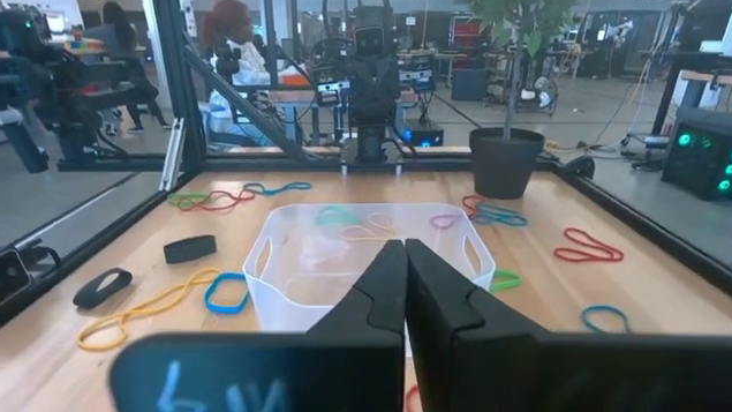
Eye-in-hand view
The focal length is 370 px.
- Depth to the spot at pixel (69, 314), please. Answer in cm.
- 35.7 centimeters
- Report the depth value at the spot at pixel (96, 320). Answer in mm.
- 348 millimeters
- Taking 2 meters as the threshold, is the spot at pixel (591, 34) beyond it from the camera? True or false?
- true
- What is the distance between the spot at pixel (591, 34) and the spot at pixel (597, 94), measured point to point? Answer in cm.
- 64.1 centimeters
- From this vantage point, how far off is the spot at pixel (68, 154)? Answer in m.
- 0.758 meters
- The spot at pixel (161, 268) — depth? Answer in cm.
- 43.3 centimeters
